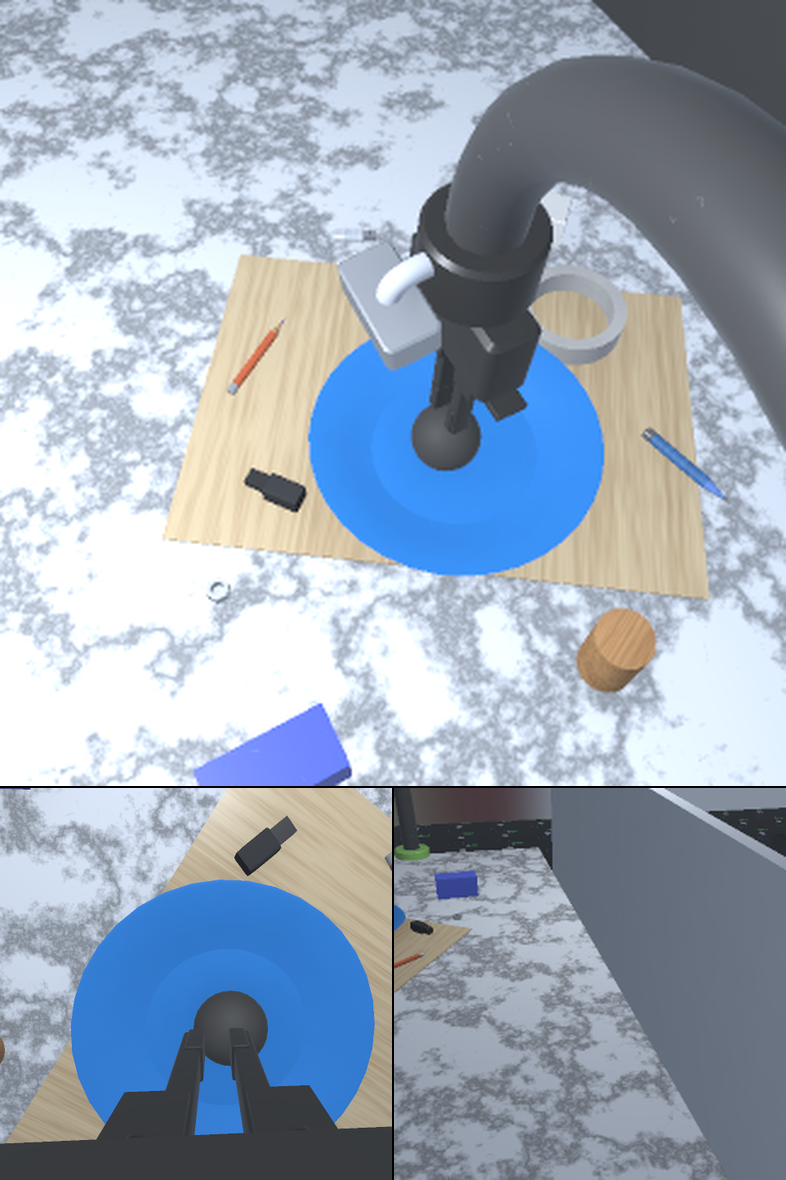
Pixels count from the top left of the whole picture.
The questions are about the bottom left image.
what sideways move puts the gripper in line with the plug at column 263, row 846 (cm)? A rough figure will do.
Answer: right 4 cm
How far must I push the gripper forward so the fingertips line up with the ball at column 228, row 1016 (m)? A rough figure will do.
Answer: 0.04 m
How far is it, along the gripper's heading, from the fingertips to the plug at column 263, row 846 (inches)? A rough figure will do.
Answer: 3 in
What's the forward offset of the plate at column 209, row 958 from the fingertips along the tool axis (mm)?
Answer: 94 mm
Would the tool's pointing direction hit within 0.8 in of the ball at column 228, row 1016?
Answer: yes
